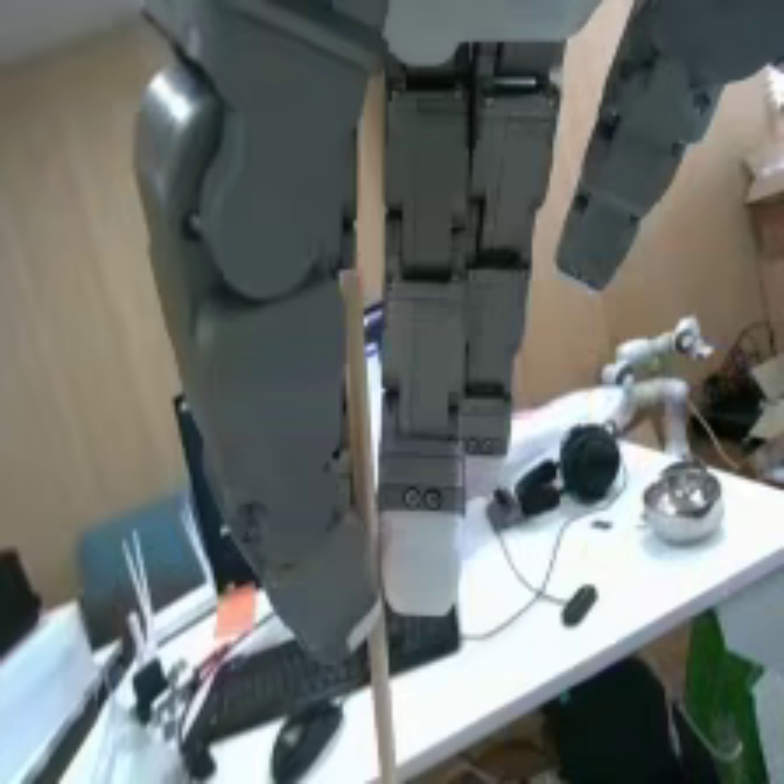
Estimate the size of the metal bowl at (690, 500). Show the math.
Actual size ~ 11.7 cm
Opposite edges: (658, 532), (713, 478)
Apparent size = sqrt((713 - 658)**2 + (532 - 478)**2) = 77 px
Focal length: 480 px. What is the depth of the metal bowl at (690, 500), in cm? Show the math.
Depth = focal length * actual size / apparent size = 480 * 11.7 / 77 = 72.9 cm
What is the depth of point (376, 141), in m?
2.589
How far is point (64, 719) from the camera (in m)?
0.994
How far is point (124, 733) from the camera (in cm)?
59.5
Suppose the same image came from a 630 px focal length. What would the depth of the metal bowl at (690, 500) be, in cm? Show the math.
Depth = focal length * actual size / apparent size = 630 * 11.7 / 77 = 95.7 cm
